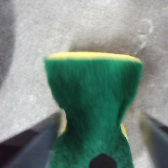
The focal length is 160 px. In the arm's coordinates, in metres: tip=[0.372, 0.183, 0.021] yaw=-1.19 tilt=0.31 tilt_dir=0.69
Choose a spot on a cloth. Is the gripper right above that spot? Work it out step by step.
Cloth: at (93, 105)
Going straight down, the gripper lands at: (100, 114)
Error right in the picture ≈ -0.002 m
Error up in the picture ≈ 0.014 m
Picture right, in the arm's axes = (cos(yaw), sin(yaw)) = (cos(-1.19), sin(-1.19)) = (0.372, -0.928)
Picture up, in the arm's axes = (-sin(yaw), cos(yaw)) = (0.928, 0.372)
Move = error right × picture right + error up × picture up = -0.002 × (0.372, -0.928) + 0.014 × (0.928, 0.372) = (0.012, 0.007) m
New position = tip + move = (0.372, 0.183) + (0.012, 0.007) = (0.384, 0.190) m
Length of the move = √(0.012² + 0.007²) = 0.014 m
Lined up (within 0.02 m)? 0.014 < 0.02, so yes
